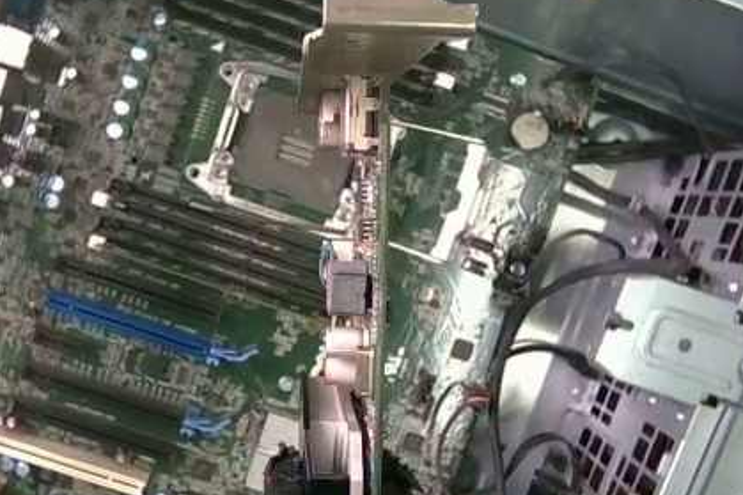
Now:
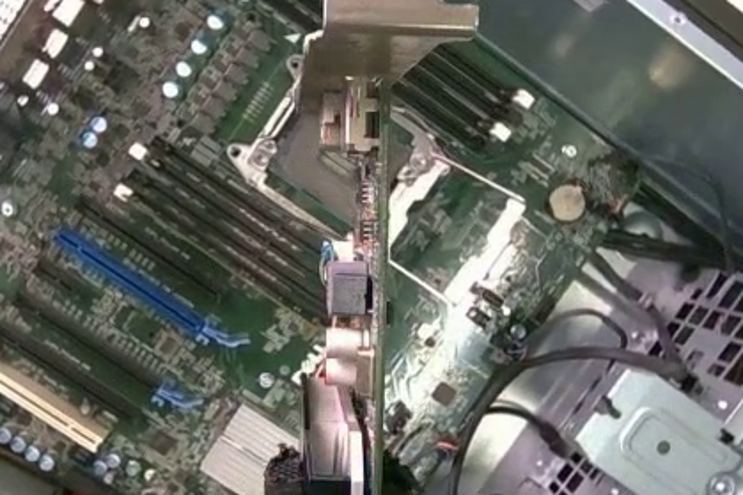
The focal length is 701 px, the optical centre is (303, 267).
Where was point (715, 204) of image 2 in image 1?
[676, 91]
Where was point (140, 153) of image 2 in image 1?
[103, 200]
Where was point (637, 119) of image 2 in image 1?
[575, 30]
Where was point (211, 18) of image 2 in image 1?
[135, 50]
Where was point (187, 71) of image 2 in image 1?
[125, 108]
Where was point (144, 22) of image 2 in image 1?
[71, 73]
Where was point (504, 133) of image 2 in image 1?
[448, 81]
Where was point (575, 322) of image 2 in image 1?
[570, 244]
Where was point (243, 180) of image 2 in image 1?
[209, 197]
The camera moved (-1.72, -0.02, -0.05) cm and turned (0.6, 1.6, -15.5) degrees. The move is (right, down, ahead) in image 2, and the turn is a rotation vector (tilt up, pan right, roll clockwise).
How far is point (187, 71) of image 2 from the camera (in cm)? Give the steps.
Match in image 1: (125, 108)
Lens distortion: small
With the camera's turn undone = (125, 108) rotated by (-0.6, -1.6, 15.5) degrees = (153, 70)
Shift in x = 153 - 187 = -34 px
Pixels from centre = 153 - 303 = -150 px
Depth = (focal length × move right - pixels from centre × move ahead) / shift = (701 × (-1.72) - (-150) × (-0.05)) / (-34) = (-1205.72 - 7.5) / (-34) = -1213.22 / (-34) = 35.7 cm
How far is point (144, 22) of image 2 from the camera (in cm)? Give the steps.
Match in image 1: (71, 73)
Lens distortion: small
With the camera's turn undone = (71, 73) rotated by (-0.6, -1.6, 15.5) degrees = (110, 21)
Shift in x = 110 - 144 = -34 px
Pixels from centre = 110 - 303 = -193 px
Depth = (focal length × move right - pixels from centre × move ahead) / shift = (701 × (-1.72) - (-193) × (-0.05)) / (-34) = (-1205.72 - 9.65) / (-34) = -1215.37 / (-34) = 35.7 cm
